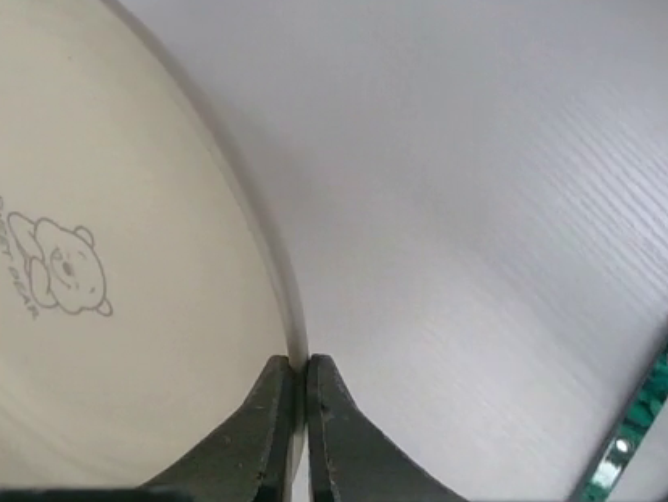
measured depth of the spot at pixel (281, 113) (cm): 31
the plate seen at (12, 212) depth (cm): 19
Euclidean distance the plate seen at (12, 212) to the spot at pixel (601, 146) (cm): 23
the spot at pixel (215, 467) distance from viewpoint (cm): 8
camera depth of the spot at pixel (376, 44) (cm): 29
